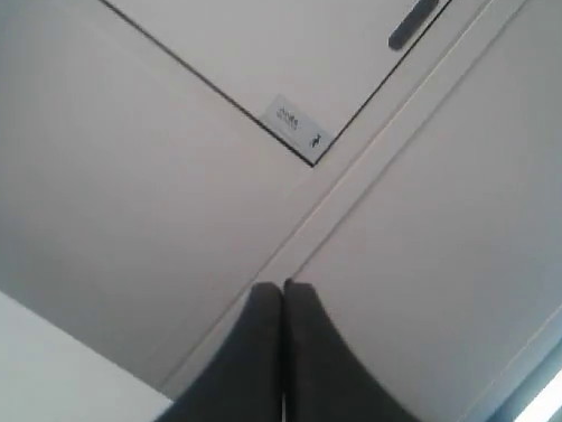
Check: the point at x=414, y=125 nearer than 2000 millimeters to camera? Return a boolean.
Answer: True
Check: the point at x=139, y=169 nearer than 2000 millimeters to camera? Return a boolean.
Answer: True
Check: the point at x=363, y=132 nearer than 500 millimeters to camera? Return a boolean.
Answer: False
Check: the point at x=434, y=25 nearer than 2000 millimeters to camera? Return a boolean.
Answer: True
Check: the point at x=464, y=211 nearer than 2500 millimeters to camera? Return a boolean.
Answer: True
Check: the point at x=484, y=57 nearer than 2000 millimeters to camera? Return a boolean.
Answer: True
